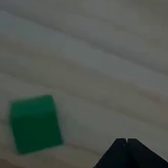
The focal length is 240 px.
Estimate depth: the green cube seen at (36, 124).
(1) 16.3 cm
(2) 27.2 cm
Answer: 1
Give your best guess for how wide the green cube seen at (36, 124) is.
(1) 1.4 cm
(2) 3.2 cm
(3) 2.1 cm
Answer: 2
